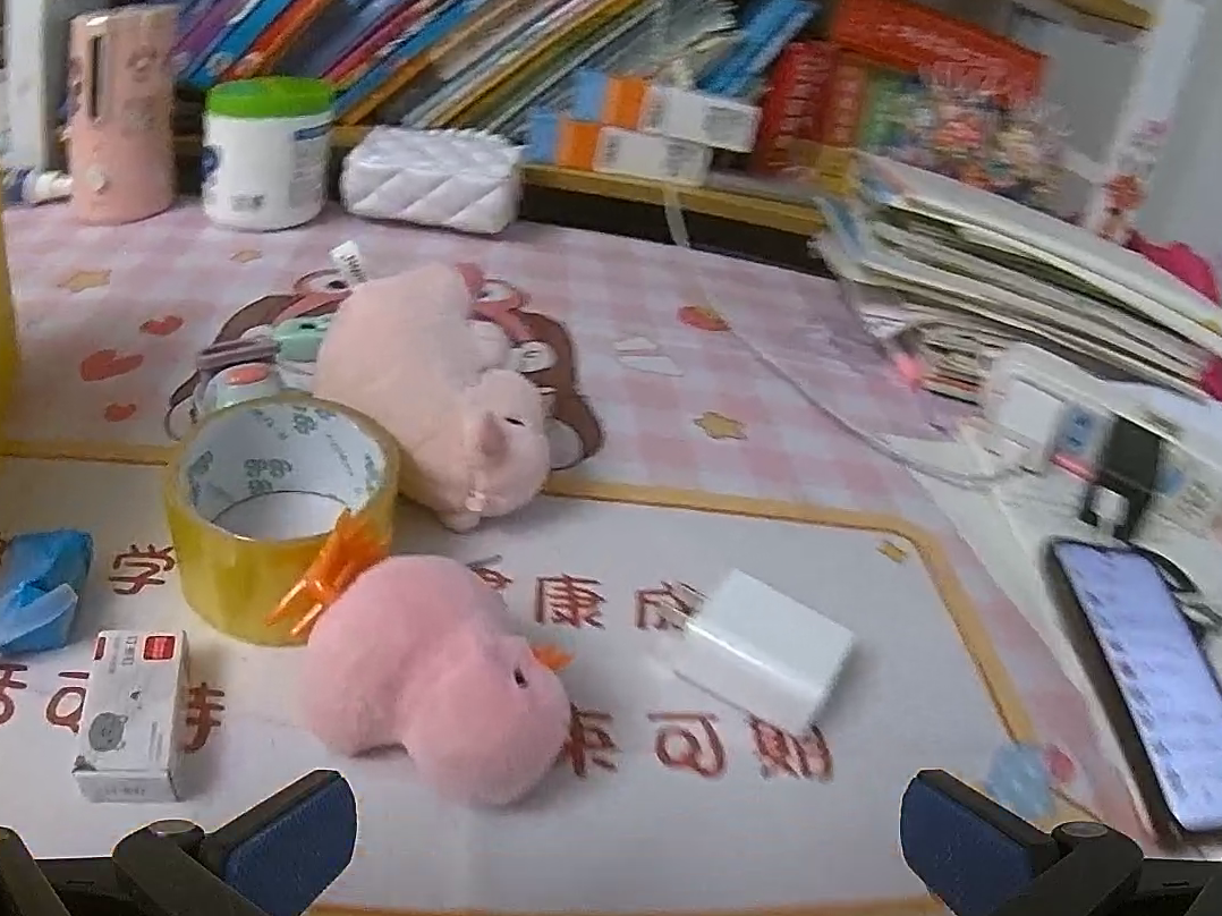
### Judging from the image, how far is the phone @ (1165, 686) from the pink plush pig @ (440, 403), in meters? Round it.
0.33 m

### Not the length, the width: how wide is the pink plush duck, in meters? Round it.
0.05 m

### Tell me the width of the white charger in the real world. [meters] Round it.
0.05 m

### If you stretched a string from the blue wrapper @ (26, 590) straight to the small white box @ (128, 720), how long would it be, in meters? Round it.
0.06 m

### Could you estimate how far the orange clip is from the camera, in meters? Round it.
0.25 m

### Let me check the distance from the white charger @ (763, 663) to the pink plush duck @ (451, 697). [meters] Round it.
0.11 m

